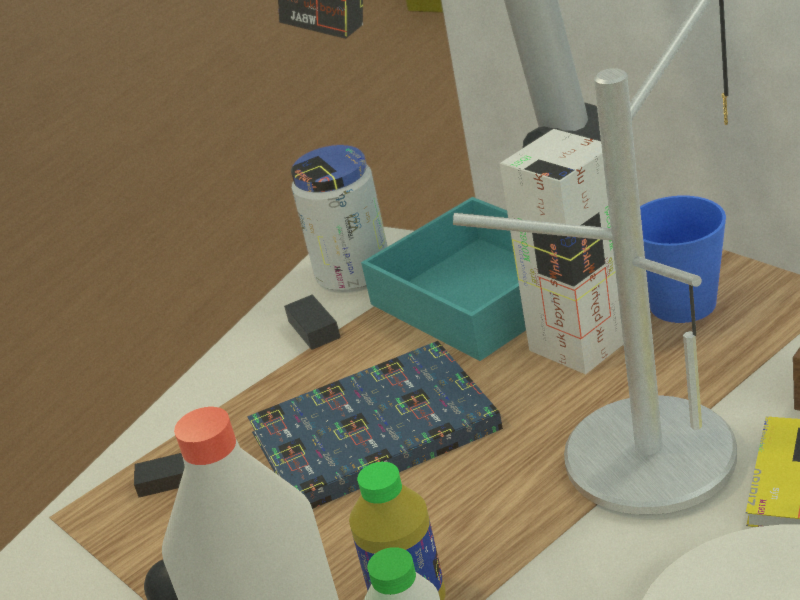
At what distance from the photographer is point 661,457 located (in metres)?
1.06

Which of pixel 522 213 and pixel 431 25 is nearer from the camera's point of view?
pixel 522 213

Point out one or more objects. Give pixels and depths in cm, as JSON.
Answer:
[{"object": "bin", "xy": [454, 277], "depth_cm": 136.7}, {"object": "jar", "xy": [338, 214], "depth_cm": 133.5}]

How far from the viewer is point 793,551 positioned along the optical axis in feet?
3.13

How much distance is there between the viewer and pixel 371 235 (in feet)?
4.48

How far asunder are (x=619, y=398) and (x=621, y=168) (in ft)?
0.96

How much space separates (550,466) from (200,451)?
467mm

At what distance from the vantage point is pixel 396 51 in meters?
4.03

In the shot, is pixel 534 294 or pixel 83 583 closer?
pixel 83 583

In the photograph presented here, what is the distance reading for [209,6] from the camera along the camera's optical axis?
469.7 centimetres

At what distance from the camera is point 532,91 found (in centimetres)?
130.6

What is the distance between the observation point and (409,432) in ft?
3.74

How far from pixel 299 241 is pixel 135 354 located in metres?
0.51

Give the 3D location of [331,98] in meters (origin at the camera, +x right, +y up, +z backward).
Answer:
(-0.198, 0.584, -3.820)

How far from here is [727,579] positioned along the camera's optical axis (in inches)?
37.34

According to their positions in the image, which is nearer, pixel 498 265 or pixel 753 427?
pixel 753 427

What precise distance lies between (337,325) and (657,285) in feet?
1.04

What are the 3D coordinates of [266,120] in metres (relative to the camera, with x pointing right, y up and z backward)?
(-0.382, 0.513, -3.773)
